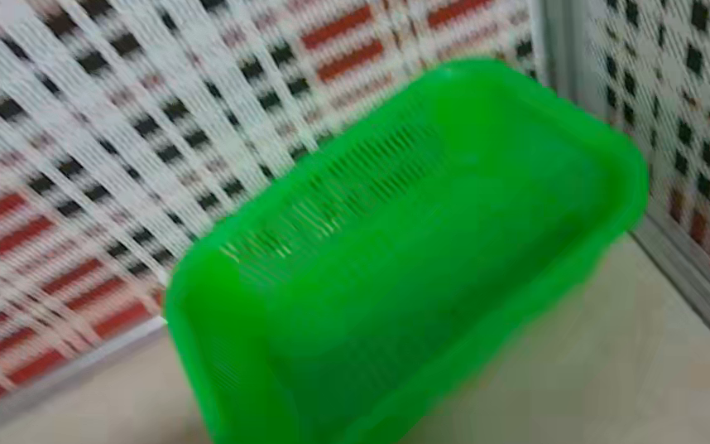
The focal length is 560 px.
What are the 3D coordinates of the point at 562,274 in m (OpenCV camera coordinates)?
(0.158, 0.038, 0.408)

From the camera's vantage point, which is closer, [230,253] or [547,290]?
[547,290]

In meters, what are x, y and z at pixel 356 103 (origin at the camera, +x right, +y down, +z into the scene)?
(0.005, -0.109, 0.591)

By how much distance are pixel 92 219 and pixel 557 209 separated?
458 millimetres

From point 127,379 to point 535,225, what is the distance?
46.9 centimetres

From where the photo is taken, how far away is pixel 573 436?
0.408 m

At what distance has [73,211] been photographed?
57.0 cm

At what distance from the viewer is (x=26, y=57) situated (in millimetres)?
480

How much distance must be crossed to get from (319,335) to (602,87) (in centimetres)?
36.4

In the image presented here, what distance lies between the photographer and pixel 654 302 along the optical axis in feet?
1.492

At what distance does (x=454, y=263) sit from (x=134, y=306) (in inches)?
14.73

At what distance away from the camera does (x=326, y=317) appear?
57.1cm

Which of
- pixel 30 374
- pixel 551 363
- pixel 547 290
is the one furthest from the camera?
pixel 30 374

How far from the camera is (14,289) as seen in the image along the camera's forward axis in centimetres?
60.1

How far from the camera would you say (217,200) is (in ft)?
2.009

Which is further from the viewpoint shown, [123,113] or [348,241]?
[348,241]

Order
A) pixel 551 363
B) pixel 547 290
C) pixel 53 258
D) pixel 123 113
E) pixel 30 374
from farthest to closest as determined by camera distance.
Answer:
pixel 30 374 > pixel 53 258 > pixel 123 113 > pixel 551 363 > pixel 547 290

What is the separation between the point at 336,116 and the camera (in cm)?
59.3

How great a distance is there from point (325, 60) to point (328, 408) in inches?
12.04

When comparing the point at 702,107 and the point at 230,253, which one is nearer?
the point at 702,107

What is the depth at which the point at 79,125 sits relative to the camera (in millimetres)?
523

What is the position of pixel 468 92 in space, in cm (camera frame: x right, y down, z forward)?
(11.6, -11.6, 56.3)

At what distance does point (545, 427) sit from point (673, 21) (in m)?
0.304
